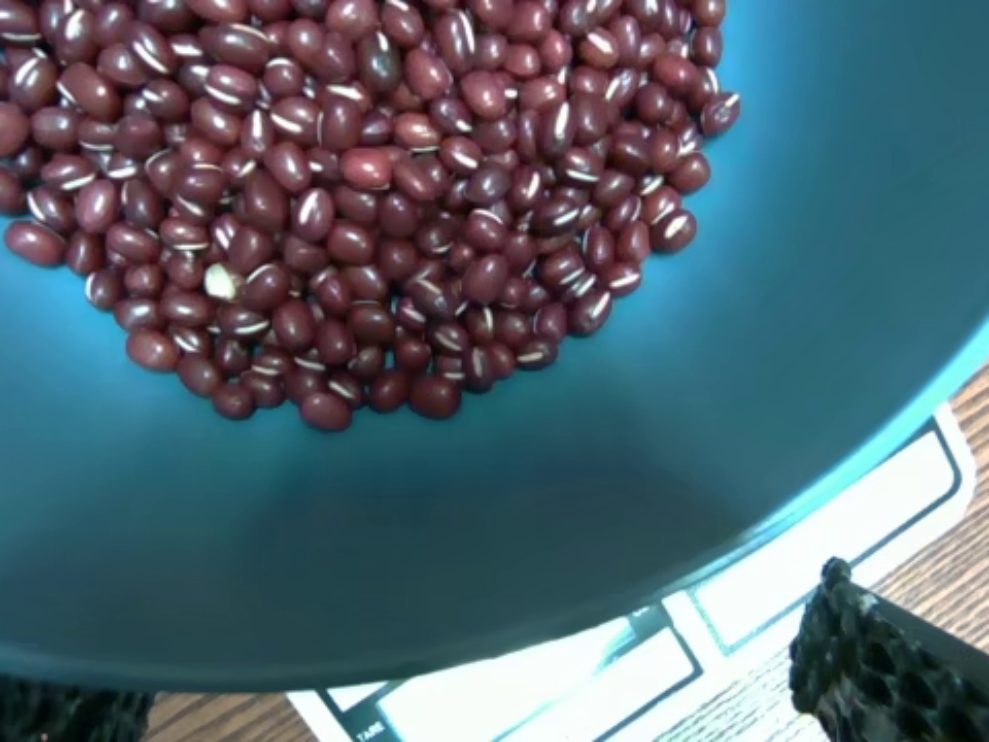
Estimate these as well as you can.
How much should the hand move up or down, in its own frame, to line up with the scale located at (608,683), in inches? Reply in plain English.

The up/down offset of the scale located at (608,683) from the tool axis, in the gripper's frame, is 2.0 inches down.

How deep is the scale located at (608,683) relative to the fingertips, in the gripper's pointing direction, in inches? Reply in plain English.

The scale located at (608,683) lies ahead of the gripper tips, along the gripper axis, by 1.1 inches.

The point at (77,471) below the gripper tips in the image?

Nope.

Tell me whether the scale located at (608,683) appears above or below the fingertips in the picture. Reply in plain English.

The scale located at (608,683) appears below the fingertips in the picture.

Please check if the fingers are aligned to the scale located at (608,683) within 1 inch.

nope

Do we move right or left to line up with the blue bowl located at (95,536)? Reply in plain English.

Measured against the claw, the blue bowl located at (95,536) lies left.

